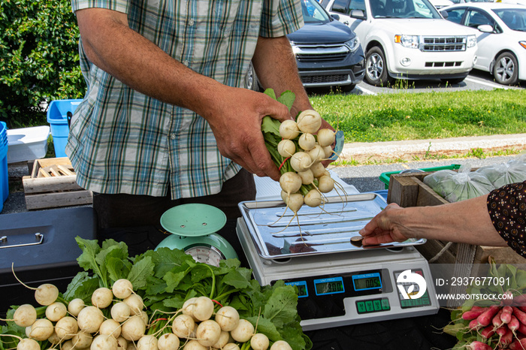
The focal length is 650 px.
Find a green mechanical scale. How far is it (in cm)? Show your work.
Location: (197, 232)
Opposite edges: (164, 212), (237, 257)
Size in the image = √((237 − 164)² + (257 − 212)²) = 86 px
Actual size ≈ 16.8 cm
Distance = focal length × actual size ÷ size in the image = 650 × 16.8 ÷ 86 = 127.0 cm
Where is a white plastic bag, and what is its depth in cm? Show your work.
Location: (459, 184)
Opposite edges: (424, 182), (494, 187)
Size in the image = √((494 − 424)² + (187 − 182)²) = 70 px
Actual size ≈ 17.0 cm
Distance = focal length × actual size ÷ size in the image = 650 × 17.0 ÷ 70 = 157.9 cm
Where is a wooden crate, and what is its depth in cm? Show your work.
Location: (53, 185)
Opposite edges: (22, 179), (91, 192)
Size in the image = √((91 − 22)² + (192 − 179)²) = 70 px
Actual size ≈ 28.2 cm
Distance = focal length × actual size ÷ size in the image = 650 × 28.2 ÷ 70 = 261.9 cm
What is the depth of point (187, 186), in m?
1.578
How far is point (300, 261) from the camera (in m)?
1.273
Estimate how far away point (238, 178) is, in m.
1.699
